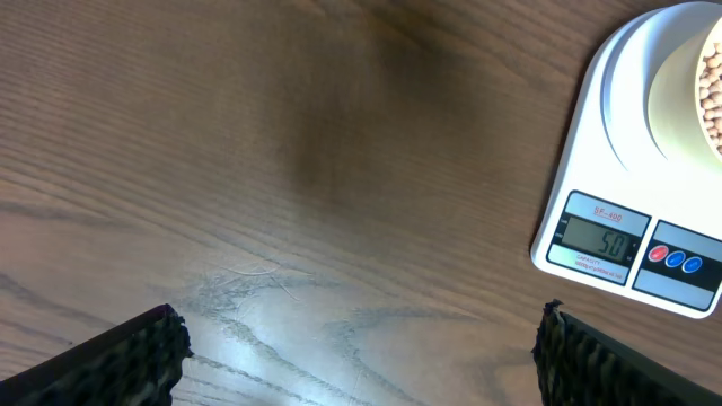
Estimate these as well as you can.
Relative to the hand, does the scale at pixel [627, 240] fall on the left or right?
right
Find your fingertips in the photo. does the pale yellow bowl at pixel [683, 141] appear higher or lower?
higher
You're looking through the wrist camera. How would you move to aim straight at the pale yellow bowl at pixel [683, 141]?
right 8.0 in, then up 0.3 in
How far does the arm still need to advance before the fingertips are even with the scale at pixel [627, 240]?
6.2 in
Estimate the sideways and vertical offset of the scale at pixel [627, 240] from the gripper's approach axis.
right 7.6 in, then down 2.7 in
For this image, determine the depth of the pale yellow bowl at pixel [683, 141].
9.0 in
